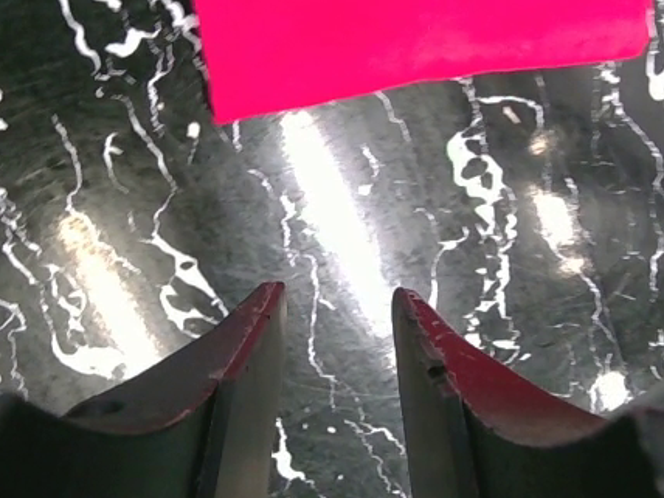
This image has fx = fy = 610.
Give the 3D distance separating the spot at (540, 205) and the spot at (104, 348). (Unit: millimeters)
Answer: 243 millimetres
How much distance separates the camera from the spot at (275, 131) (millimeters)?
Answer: 296 millimetres
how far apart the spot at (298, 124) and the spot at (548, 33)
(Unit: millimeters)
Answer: 133 millimetres
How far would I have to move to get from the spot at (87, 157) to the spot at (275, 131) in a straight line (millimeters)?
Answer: 88 millimetres
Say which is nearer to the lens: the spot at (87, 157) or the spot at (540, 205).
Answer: the spot at (87, 157)
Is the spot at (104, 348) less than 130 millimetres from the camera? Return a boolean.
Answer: false
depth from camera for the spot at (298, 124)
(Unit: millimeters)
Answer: 298 millimetres
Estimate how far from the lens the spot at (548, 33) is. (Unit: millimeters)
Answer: 295 millimetres
